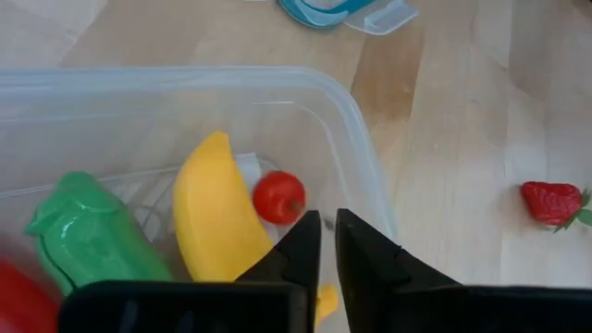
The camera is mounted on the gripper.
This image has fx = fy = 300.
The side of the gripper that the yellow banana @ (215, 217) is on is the left.
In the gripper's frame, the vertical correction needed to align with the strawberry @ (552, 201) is 3.9 cm down.
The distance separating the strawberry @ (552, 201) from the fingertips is 20.1 cm.
